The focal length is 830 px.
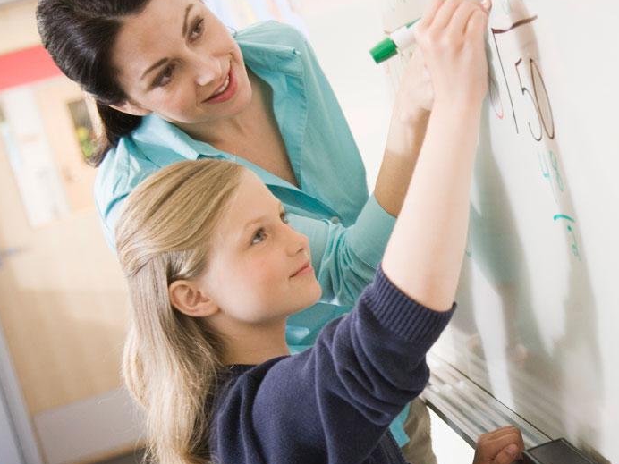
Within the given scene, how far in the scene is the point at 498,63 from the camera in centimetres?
71

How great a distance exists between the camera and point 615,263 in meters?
0.61

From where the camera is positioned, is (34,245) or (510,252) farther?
(34,245)

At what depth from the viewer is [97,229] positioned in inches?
159

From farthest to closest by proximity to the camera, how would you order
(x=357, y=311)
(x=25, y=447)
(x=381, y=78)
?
(x=25, y=447)
(x=381, y=78)
(x=357, y=311)

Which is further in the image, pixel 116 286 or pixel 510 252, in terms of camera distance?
pixel 116 286

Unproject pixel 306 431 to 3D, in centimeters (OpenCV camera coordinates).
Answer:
(0, 16, 66)

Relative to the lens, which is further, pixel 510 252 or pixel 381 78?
pixel 381 78

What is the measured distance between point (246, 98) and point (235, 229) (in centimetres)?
24

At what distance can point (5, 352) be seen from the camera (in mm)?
4026

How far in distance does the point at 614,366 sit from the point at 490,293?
28 cm

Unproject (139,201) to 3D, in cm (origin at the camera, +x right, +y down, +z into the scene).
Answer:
(-18, -3, 90)

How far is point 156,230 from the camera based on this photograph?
0.86 meters

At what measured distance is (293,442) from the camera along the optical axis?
665 mm

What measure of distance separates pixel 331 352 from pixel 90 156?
67 cm

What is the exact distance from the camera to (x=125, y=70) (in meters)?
0.96

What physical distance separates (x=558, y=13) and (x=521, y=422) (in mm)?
473

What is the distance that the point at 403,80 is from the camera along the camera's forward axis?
0.83 metres

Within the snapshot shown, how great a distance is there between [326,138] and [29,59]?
10.7 feet

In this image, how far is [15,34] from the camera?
13.1ft

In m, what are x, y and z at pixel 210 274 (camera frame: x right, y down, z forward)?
(-0.10, 0.04, 0.85)

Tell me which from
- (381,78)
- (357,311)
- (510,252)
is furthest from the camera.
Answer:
(381,78)

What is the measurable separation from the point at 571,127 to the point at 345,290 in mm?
420
